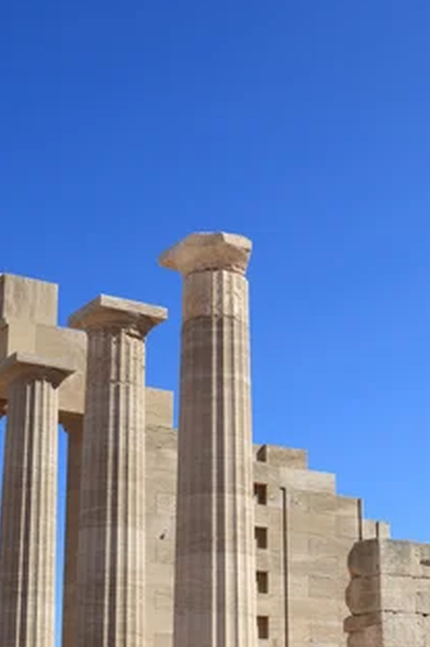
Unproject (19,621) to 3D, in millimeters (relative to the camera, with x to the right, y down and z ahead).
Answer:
(-3592, 5461, 22085)

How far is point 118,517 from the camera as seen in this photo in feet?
65.6

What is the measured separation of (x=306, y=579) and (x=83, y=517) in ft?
23.3

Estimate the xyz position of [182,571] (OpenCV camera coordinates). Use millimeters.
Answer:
(-455, 3501, 17025)

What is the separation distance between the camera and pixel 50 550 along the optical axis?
2285 centimetres

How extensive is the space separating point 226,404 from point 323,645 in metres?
9.78

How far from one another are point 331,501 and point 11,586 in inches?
307

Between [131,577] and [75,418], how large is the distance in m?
7.20

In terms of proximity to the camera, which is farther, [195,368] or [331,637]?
[331,637]

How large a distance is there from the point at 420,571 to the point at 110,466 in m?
5.36

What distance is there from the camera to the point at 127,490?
20152mm

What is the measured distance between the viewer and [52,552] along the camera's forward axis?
75.0 ft

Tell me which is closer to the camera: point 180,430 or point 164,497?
point 180,430

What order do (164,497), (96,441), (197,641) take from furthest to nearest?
1. (164,497)
2. (96,441)
3. (197,641)

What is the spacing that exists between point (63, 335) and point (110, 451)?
15.3 ft

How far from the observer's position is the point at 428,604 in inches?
753

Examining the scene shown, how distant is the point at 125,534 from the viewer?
20.0 metres

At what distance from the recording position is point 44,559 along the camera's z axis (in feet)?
74.3

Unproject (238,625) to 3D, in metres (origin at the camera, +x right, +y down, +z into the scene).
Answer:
(0.33, 4.17, 16.59)

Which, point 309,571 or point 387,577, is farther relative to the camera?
point 309,571

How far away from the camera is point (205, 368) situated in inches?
702

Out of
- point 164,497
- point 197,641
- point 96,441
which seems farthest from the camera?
point 164,497

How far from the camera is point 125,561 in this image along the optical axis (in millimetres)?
19825
